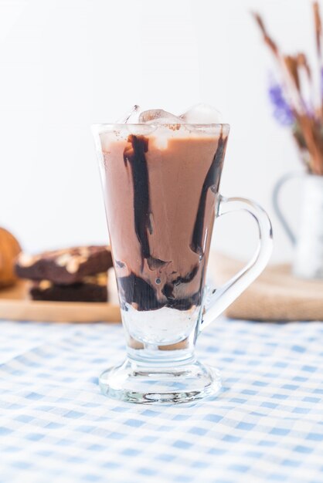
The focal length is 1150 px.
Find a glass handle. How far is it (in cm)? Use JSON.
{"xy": [249, 270], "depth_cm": 62.3}
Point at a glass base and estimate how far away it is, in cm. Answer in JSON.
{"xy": [159, 382], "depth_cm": 60.3}
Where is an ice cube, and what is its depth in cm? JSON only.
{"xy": [159, 117], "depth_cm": 57.8}
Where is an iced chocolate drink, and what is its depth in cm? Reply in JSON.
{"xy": [167, 248], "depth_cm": 59.1}
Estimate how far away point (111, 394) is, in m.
0.60
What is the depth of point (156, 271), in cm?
59.5
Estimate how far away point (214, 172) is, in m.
0.60
